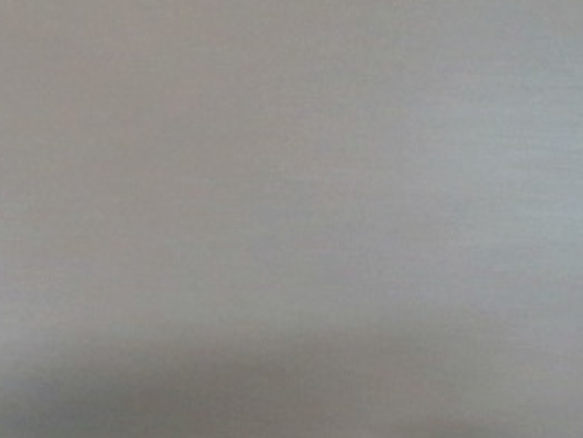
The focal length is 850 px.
Input: What is the depth value of the spot at pixel x=427, y=183, in inches?
Output: 9.4 in
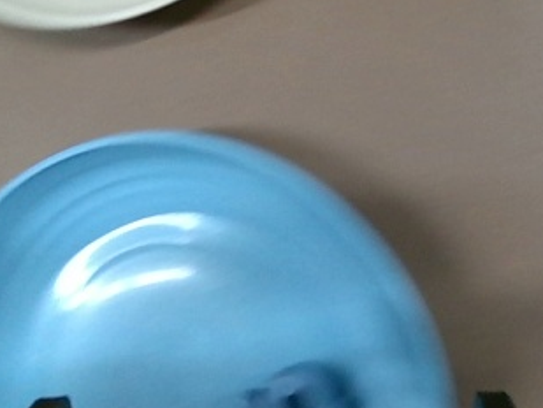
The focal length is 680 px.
Input: What is the depth value of the spot at pixel x=253, y=113, in inches?
Output: 9.9 in
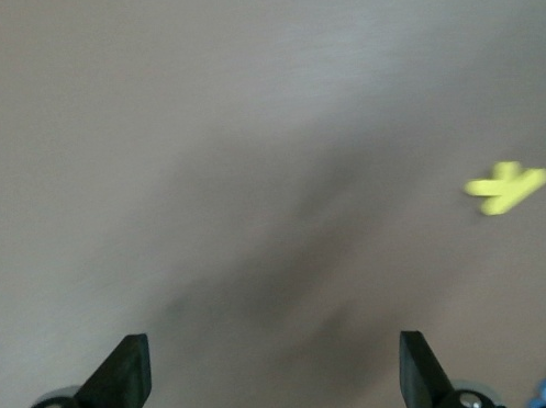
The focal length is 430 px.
Input: What is the depth value of the spot at pixel x=389, y=196, in inches?
Output: 8.9 in
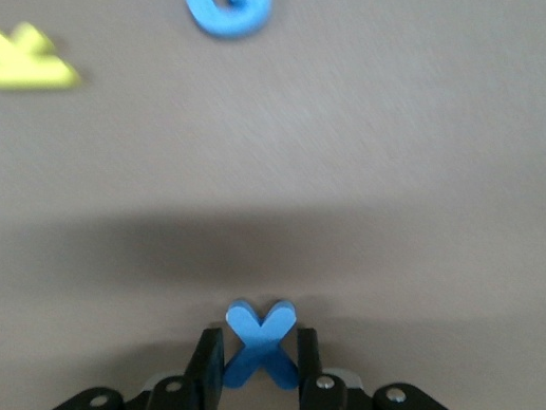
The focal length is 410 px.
Input: What is the depth value of the spot at pixel x=255, y=229, in inches?
Output: 6.2 in
